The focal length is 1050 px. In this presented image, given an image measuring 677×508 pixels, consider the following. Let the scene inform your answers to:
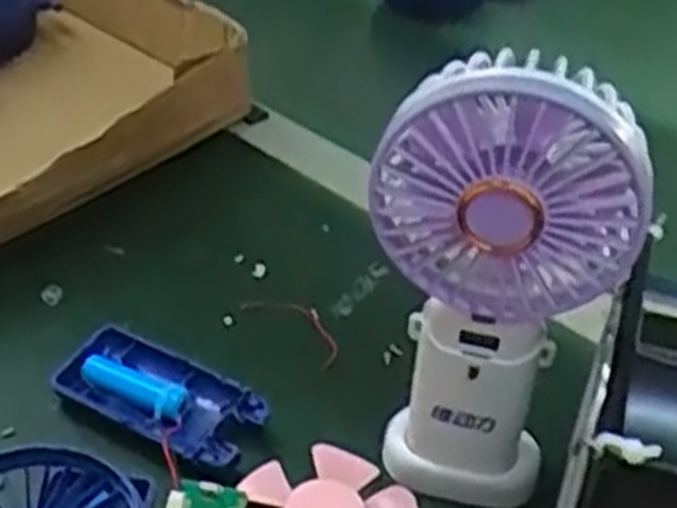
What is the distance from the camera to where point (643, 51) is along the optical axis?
92.2cm

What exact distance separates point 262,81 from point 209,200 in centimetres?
49.8

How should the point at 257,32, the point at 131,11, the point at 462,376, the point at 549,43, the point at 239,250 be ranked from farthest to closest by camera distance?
1. the point at 257,32
2. the point at 549,43
3. the point at 131,11
4. the point at 239,250
5. the point at 462,376

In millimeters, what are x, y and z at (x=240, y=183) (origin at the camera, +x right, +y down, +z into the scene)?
(-54, -39, 579)

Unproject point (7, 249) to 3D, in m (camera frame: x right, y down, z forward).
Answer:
(-0.174, -0.003, 0.539)

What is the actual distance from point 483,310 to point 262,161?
0.259 m

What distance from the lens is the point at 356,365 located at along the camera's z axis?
0.488 m

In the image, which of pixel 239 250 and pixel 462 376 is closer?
pixel 462 376

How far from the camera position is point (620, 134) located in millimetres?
340

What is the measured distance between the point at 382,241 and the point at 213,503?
0.129 m

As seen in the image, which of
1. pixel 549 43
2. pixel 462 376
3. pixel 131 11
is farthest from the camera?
pixel 549 43

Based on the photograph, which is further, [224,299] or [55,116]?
[55,116]

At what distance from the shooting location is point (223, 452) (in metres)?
0.431

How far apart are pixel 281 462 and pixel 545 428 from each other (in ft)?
0.354

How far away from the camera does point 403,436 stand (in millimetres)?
443

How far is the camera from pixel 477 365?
1.288ft

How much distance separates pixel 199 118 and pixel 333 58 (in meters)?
0.474

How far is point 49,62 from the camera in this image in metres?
0.696

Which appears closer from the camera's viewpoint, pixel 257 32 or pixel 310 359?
pixel 310 359

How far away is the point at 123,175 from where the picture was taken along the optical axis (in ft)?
1.909

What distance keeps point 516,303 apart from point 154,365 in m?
0.178

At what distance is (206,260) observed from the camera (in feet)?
1.744

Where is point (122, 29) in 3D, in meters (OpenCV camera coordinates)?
(-0.146, -0.152, 0.703)
